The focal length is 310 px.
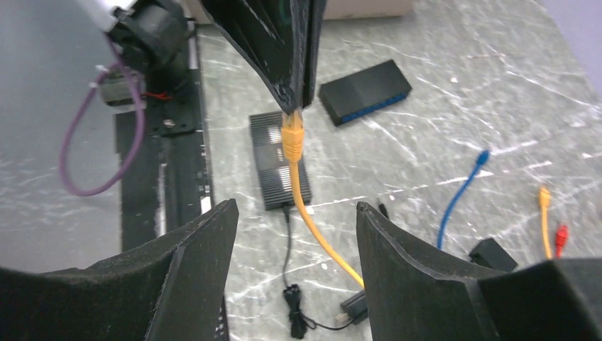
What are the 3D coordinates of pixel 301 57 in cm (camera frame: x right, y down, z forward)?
(-0.3, -6.2, 17.1)

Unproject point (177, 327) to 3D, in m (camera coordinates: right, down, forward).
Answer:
(-0.035, 0.043, 0.082)

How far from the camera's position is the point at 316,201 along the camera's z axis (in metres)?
0.447

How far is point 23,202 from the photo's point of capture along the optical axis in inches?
16.02

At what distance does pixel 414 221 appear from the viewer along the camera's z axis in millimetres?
451

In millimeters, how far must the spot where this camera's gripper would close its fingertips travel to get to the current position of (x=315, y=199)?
301

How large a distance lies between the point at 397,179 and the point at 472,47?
321mm

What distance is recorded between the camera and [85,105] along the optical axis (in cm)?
46.0

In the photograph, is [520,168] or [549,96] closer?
[520,168]

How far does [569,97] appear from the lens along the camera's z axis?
1.835 ft

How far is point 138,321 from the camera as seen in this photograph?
6.4 cm

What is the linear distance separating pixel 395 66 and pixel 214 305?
1.618 ft

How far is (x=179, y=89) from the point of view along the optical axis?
1.572ft

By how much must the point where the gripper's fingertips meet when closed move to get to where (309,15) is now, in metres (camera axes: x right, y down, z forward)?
(0.007, -0.101, 0.016)

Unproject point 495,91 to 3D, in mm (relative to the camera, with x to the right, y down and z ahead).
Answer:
(339, -139, 548)

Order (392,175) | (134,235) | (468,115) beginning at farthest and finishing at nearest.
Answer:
(468,115) > (392,175) > (134,235)

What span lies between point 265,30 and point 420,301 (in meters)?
0.158

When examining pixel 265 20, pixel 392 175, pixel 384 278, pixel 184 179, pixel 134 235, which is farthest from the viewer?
pixel 392 175

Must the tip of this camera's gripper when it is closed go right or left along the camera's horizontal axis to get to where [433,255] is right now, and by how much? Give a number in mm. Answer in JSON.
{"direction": "right", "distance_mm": 40}

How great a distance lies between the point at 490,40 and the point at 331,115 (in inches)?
14.65

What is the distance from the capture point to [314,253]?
1.383ft

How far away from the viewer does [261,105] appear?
495 mm

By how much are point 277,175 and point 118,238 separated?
0.223 metres

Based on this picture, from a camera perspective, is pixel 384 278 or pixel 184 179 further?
pixel 184 179

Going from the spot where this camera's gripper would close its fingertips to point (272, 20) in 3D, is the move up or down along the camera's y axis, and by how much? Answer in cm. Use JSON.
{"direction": "up", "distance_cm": 9.9}

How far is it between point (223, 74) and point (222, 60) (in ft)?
0.095

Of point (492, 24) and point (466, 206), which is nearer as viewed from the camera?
point (466, 206)
